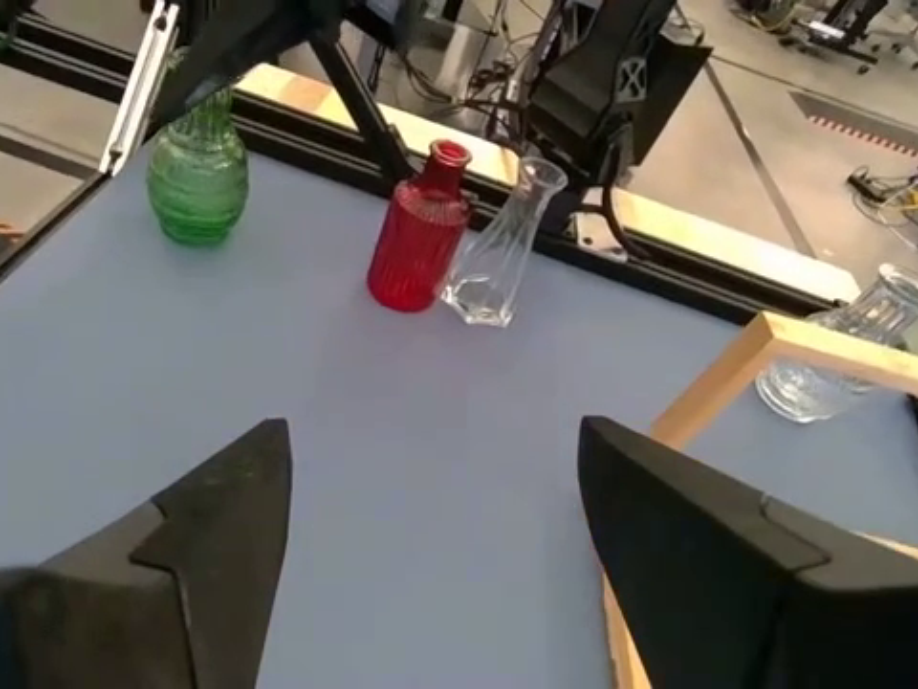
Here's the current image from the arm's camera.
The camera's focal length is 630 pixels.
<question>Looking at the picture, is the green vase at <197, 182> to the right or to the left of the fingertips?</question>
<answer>left</answer>
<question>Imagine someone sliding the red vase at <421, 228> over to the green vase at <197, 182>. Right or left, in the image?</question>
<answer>left</answer>
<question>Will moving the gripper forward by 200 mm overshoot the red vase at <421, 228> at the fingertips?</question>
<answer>no</answer>
